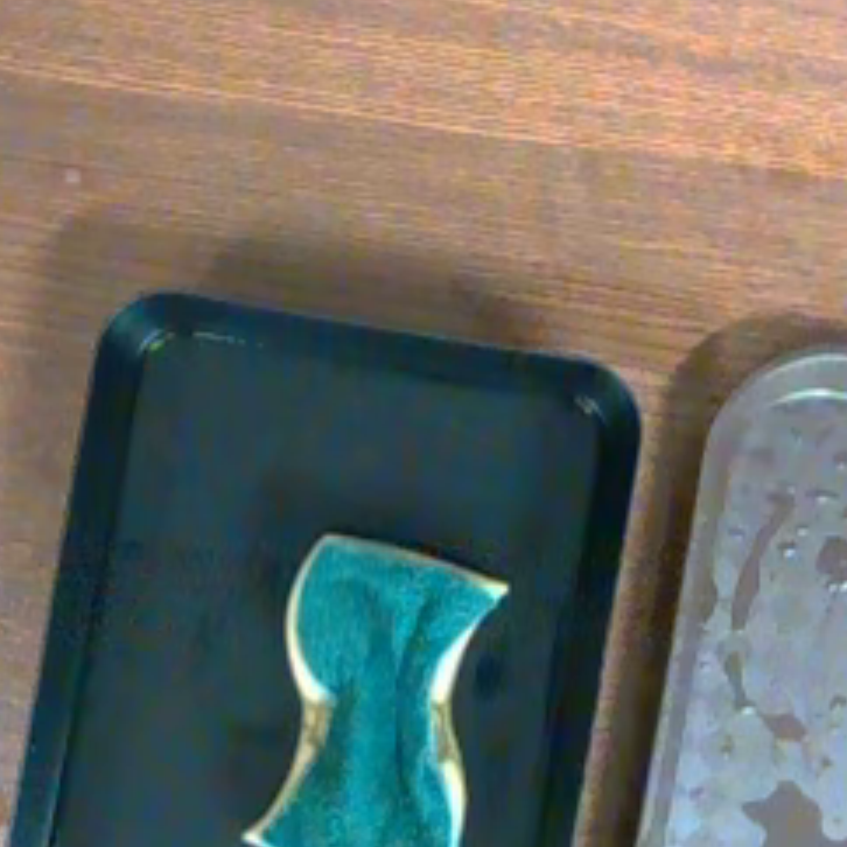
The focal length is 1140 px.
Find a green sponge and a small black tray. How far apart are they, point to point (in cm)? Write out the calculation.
Green sponge: at (386, 719), depth ≈ 39.2 cm
Small black tray: at (155, 572), depth ≈ 42.3 cm
Gap across the image ≈ 9.9 cm
Depth gap = 42.3 − 39.2 = 3.1 cm
Distance = √(gap across the image² + depth gap²) = √(9.9² + 3.1²) = 10.4 cm
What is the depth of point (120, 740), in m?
0.42
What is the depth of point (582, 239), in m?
0.43
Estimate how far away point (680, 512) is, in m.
0.42
